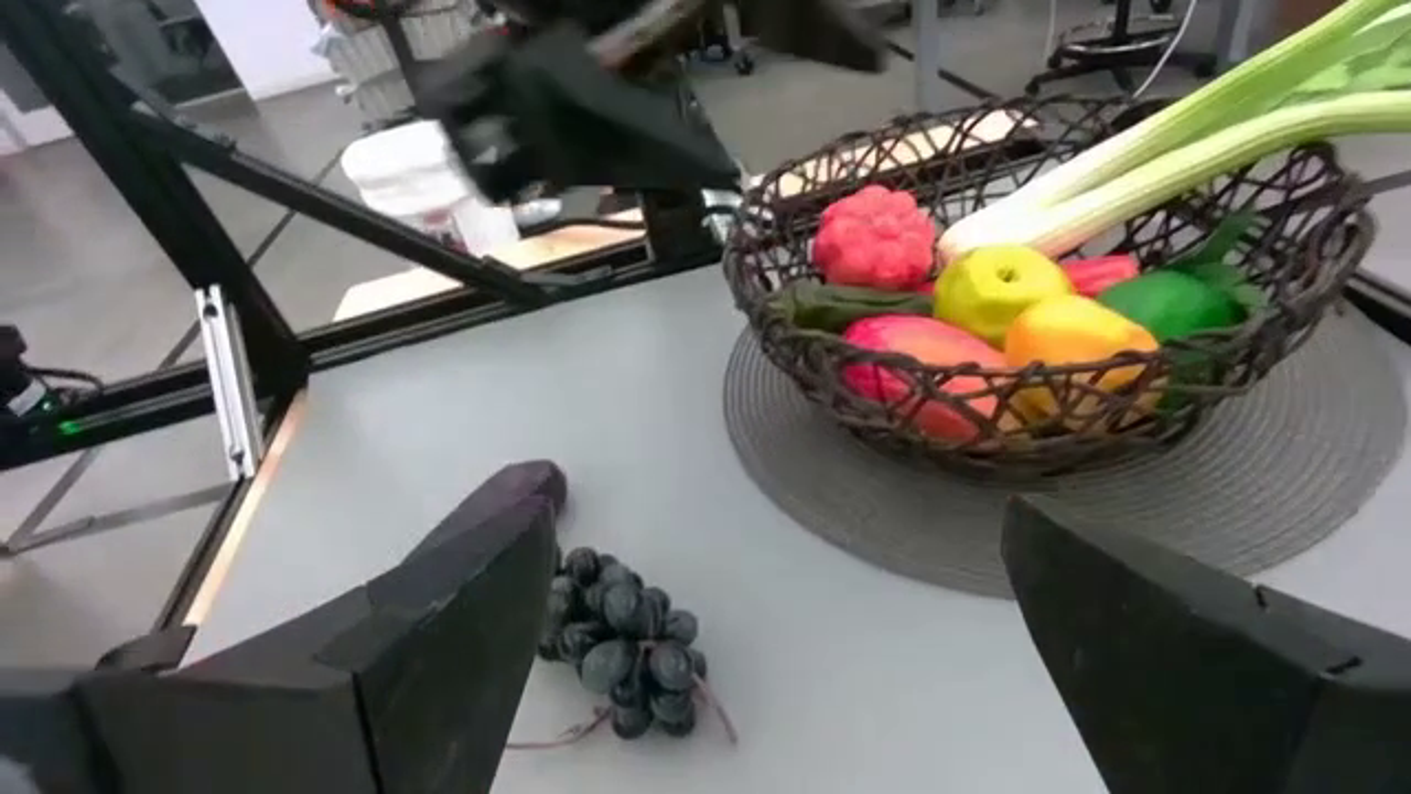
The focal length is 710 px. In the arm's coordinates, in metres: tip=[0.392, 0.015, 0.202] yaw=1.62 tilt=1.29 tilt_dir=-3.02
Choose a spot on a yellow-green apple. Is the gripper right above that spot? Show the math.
Yellow-green apple: at (999, 283)
Spot straight below the gripper: below the image
Offset right in the image: about 0.116 m
Offset up in the image: about 0.264 m
Image right, in the arm's axes = (cos(yaw), sin(yaw)) = (cos(1.62), sin(1.62)) = (-0.049, 0.999)
Image up, in the arm's axes = (-sin(yaw), cos(yaw)) = (-0.999, -0.049)
Move = offset right * image right + offset up * image up = 0.116 * (-0.049, 0.999) + 0.264 * (-0.999, -0.049) = (-0.269, 0.103) m
Target = tip + move = (0.392, 0.015) + (-0.269, 0.103) = (0.123, 0.118) m
Distance to move = sqrt((-0.269)^2 + 0.103^2) = 0.288 m
Lined up (within 0.02 m)? 0.288 >= 0.02, so no
